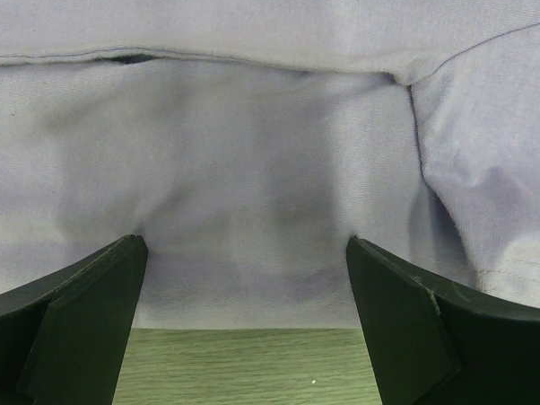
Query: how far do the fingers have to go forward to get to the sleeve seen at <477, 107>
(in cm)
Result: Still 3.2cm.
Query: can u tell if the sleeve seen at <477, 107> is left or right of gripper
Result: Easy: right.
